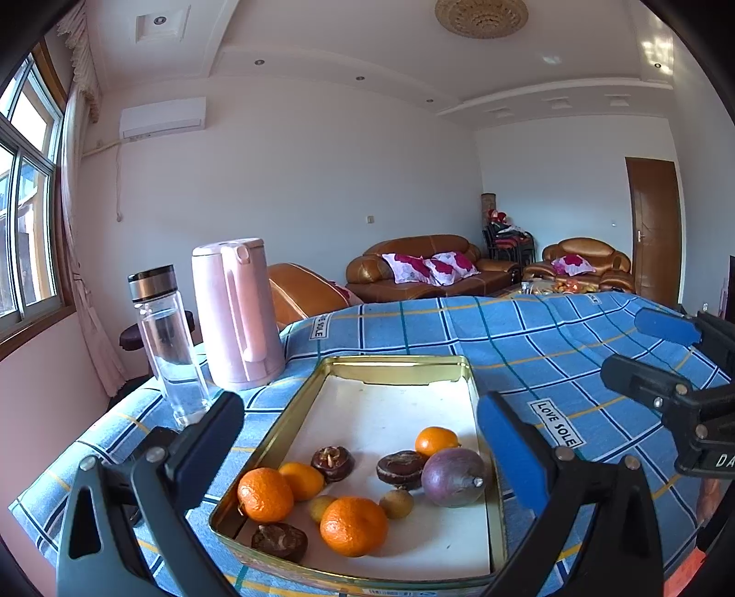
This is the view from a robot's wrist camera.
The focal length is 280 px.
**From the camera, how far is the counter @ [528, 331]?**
0.461 m

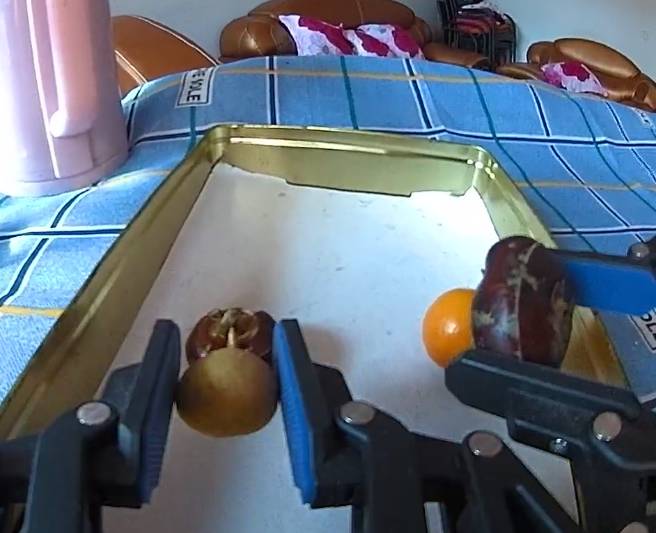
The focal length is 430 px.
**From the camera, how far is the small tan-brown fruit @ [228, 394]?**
0.098 m

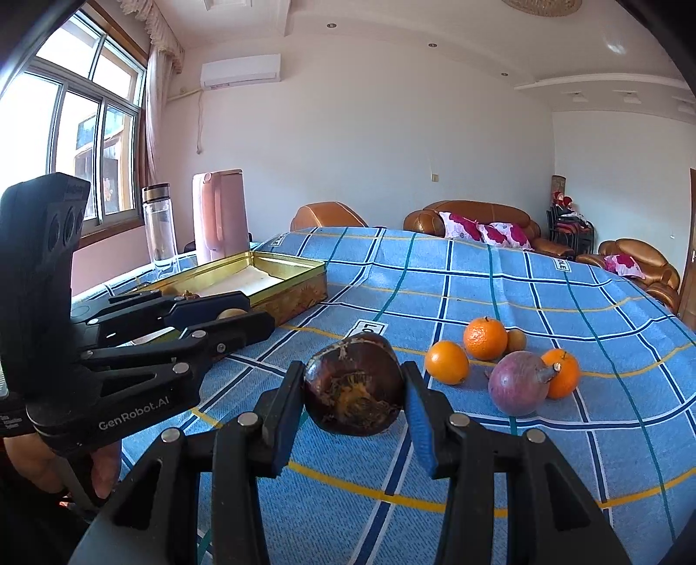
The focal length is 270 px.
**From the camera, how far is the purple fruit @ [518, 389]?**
0.155 m

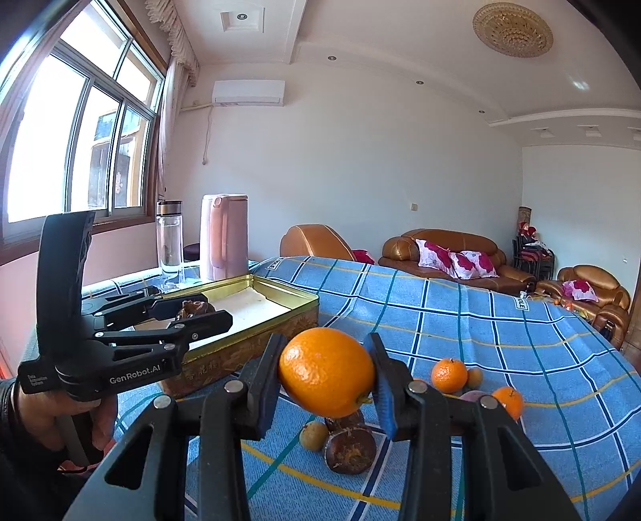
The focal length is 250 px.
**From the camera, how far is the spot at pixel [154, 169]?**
1.777 m

